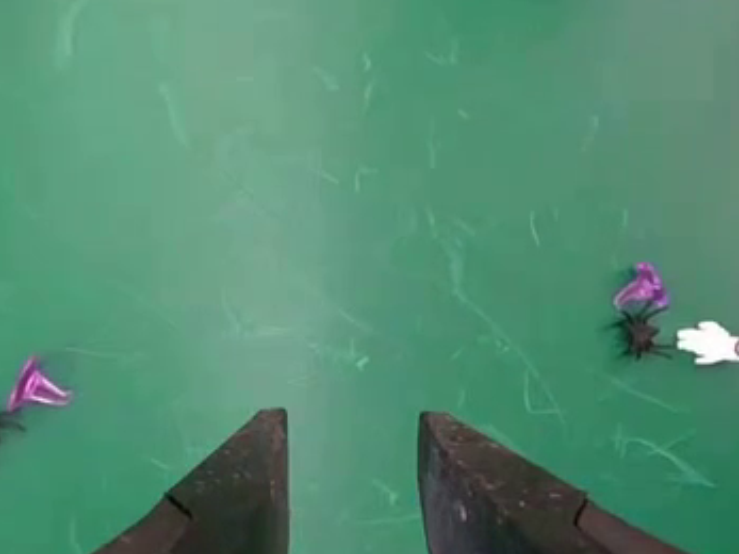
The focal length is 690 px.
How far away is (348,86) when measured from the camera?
0.33m

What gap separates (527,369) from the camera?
327mm

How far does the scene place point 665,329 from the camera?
14.00 inches

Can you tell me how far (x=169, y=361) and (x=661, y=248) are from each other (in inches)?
9.84

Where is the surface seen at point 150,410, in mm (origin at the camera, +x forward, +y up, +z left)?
(269, -54, 89)

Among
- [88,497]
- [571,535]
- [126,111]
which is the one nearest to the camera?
[571,535]

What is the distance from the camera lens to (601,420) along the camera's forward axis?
1.093 feet

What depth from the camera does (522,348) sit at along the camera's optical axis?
32.9 centimetres

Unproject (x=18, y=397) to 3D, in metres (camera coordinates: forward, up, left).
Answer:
(0.253, -0.047, 0.137)

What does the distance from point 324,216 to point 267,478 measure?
0.24 meters

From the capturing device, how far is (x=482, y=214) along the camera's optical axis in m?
0.34

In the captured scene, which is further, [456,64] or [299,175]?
[456,64]

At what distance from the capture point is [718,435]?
1.154 feet

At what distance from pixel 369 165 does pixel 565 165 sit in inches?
4.05

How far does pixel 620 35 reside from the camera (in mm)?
389

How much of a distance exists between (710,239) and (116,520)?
320 mm

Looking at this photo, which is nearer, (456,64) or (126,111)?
(126,111)

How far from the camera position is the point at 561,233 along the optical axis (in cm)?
35.0

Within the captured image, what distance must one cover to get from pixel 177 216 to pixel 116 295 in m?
0.04

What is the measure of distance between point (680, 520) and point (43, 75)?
0.35m

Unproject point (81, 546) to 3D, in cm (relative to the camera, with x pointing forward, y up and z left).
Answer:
(24.9, -10.4, 11.1)

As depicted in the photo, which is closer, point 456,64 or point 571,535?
point 571,535

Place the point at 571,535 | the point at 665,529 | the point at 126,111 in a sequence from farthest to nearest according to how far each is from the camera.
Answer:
the point at 665,529 → the point at 126,111 → the point at 571,535
